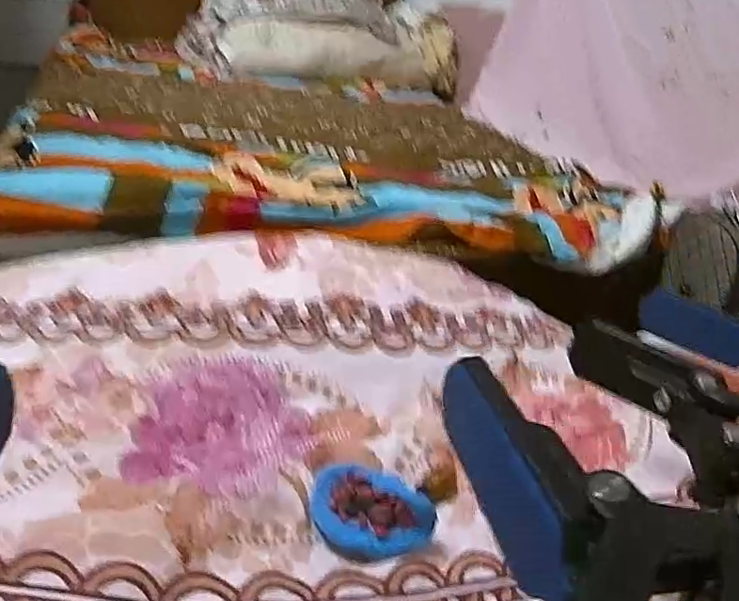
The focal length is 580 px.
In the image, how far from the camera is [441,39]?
2.12 metres

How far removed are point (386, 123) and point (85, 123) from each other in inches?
33.08

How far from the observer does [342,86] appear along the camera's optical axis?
6.256ft

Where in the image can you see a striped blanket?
[260, 179]

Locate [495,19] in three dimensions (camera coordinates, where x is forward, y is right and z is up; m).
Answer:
(1.902, 0.509, 0.982)

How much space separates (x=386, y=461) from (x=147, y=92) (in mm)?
1343

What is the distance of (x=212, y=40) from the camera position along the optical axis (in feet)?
6.02

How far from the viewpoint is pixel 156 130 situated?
36.42 inches

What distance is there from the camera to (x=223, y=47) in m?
1.78

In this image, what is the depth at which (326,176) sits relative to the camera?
0.97 m

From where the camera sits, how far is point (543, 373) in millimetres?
313

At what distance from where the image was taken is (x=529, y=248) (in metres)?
0.81

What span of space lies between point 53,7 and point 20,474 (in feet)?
6.75

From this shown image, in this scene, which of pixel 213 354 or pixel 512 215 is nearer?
pixel 213 354

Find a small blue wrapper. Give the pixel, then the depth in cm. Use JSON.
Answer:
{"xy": [370, 510], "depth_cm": 19.1}

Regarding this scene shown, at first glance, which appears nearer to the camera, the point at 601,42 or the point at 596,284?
the point at 596,284

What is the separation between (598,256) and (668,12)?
0.86 metres

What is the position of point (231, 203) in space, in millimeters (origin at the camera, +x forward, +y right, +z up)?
(648, -158, 112)

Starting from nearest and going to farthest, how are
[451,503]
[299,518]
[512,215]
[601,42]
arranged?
[299,518], [451,503], [512,215], [601,42]
